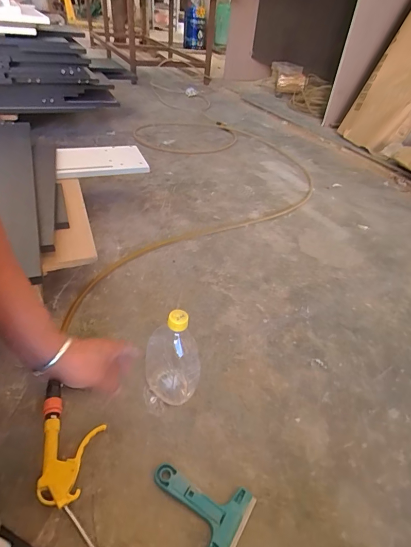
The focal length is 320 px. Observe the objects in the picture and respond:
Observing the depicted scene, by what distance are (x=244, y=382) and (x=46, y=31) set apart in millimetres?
1368

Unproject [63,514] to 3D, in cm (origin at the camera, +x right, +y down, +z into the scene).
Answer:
(-19.4, 32.9, 44.0)

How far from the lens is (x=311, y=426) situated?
22.52 inches

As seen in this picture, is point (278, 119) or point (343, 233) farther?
point (278, 119)

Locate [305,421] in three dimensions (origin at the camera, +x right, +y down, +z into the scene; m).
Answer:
(0.179, 0.264, 0.578)

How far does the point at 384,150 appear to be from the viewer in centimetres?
148.7

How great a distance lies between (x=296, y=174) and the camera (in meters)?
1.434

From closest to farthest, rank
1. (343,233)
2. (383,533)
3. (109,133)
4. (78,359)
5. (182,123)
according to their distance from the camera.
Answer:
1. (78,359)
2. (383,533)
3. (343,233)
4. (109,133)
5. (182,123)

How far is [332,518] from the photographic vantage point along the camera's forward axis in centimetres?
46.7

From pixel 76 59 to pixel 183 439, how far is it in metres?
1.385

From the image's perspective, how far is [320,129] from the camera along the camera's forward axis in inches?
72.48

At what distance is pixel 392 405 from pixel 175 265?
58.0 centimetres

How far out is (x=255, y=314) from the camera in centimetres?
76.9

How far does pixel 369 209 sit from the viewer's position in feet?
4.100

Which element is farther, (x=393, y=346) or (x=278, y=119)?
(x=278, y=119)

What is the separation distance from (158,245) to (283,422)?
1.901ft

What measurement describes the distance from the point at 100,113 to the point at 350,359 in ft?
5.328

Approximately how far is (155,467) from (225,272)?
49.8 centimetres

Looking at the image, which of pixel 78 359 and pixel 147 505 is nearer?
pixel 78 359

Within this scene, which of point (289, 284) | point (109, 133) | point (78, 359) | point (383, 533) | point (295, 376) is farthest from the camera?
point (109, 133)

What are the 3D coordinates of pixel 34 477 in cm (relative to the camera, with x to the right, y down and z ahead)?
(-25.4, 30.2, 47.9)

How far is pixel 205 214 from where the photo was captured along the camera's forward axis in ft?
3.662

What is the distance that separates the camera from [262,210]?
116.8cm
